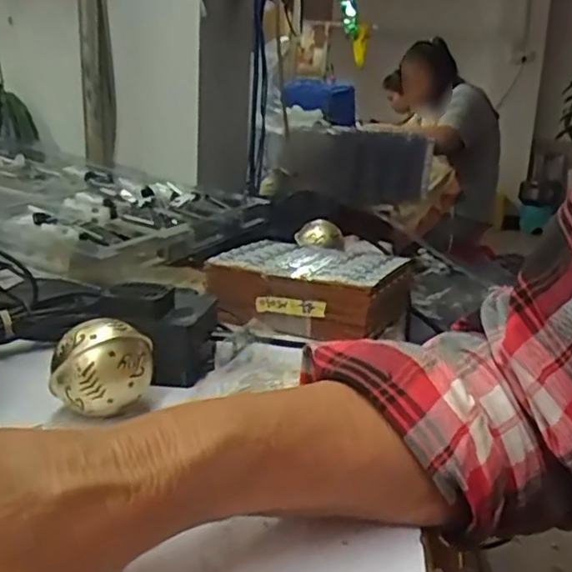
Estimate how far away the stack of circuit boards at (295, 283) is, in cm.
57.7
